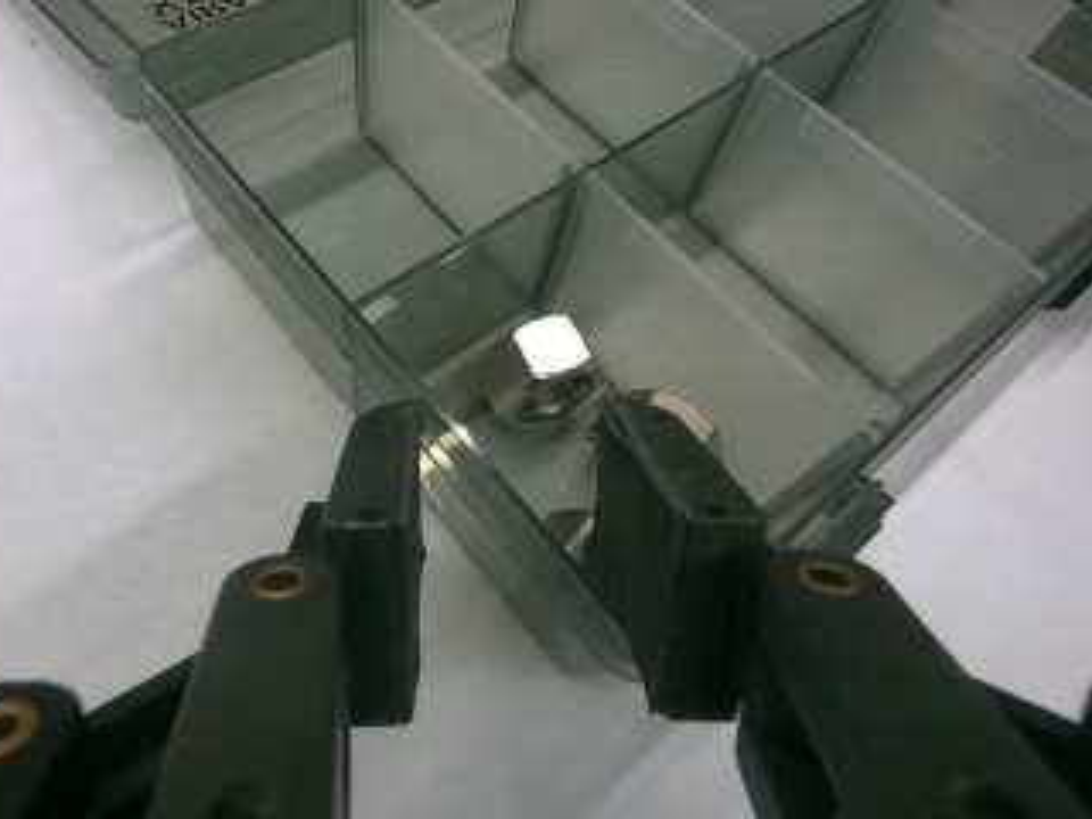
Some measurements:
Question: The steel hex nut near x=537, y=366 — how wide is it in reality? Answer in centimetres.
Answer: About 2.0 cm.

Question: Camera-to-steel hex nut near x=537, y=366 range? Answer in centimetres.
Answer: About 12.0 cm.

